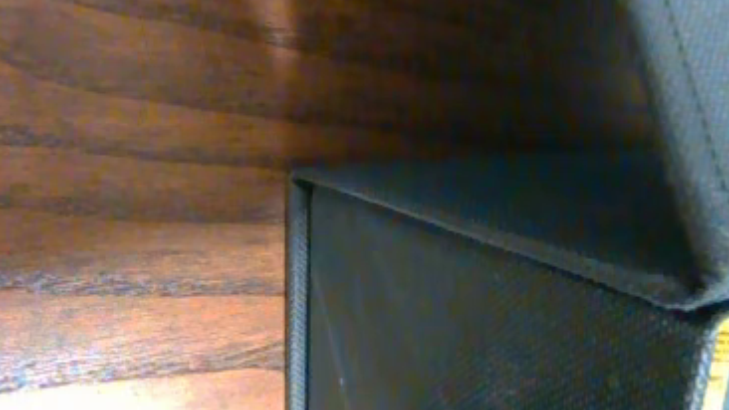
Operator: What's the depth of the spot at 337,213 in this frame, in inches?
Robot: 4 in from the camera.
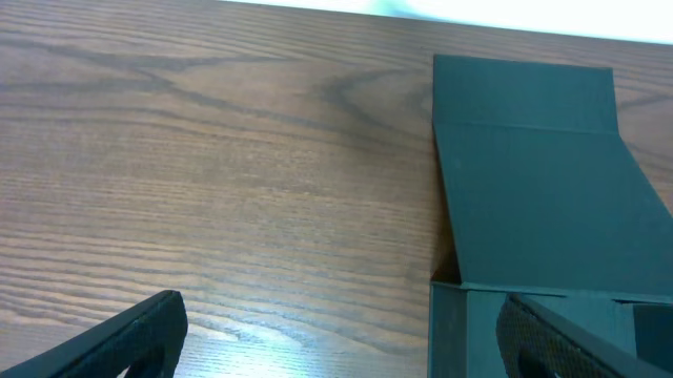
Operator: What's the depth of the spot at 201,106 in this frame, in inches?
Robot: 14 in from the camera.
